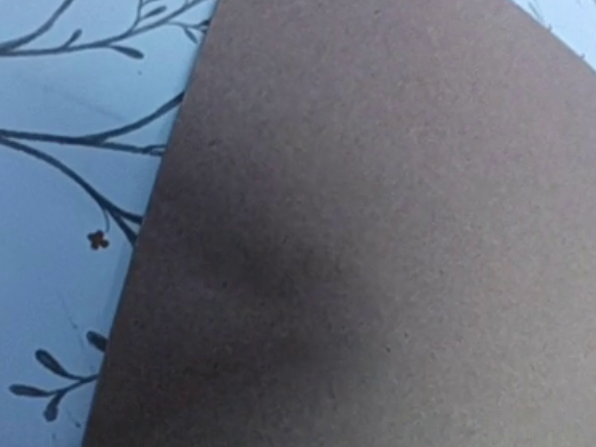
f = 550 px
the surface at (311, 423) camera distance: 12.3 cm
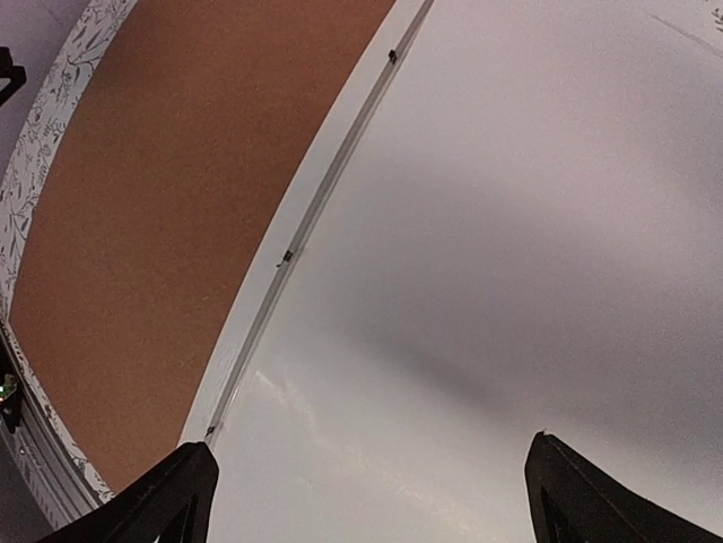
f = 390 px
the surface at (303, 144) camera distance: 18.6 cm
